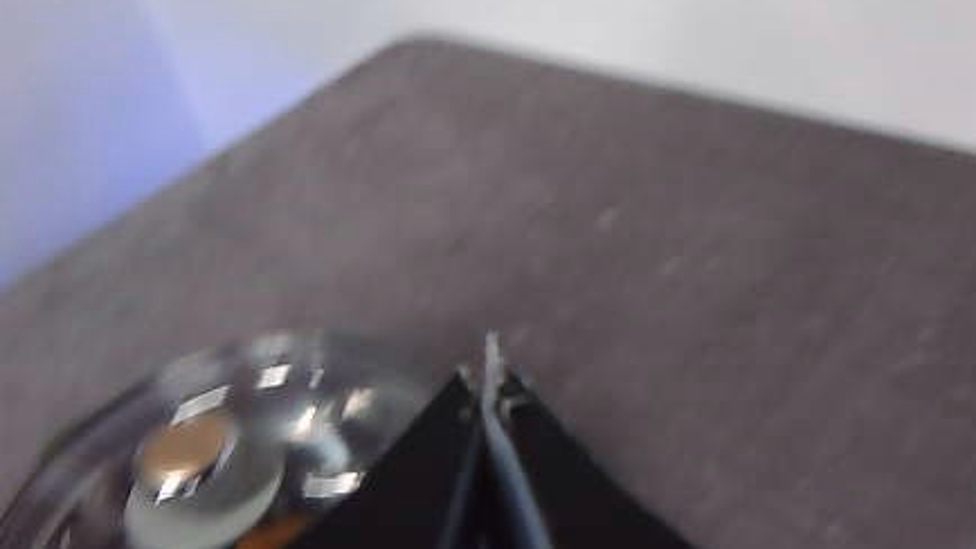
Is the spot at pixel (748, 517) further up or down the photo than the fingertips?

The spot at pixel (748, 517) is further down in the photo.

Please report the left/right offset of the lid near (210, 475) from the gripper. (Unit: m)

My estimate is 0.114 m to the left.

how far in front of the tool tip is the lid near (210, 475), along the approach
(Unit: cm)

23.7 cm ahead.

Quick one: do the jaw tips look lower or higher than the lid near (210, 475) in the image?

The jaw tips are higher in the image.

